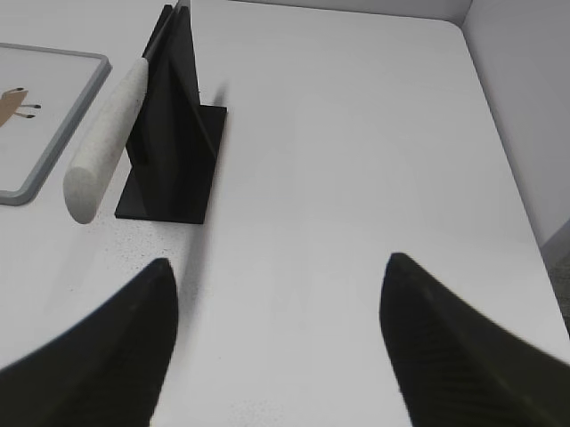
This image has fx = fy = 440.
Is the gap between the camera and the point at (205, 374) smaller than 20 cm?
No.
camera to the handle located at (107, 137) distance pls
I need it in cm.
About 25.1 cm.
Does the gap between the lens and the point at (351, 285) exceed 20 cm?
Yes.
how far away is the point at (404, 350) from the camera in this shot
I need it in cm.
About 10.2 cm.
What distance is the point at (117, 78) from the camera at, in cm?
About 51.5 cm.
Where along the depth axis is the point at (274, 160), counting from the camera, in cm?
About 45.0 cm.
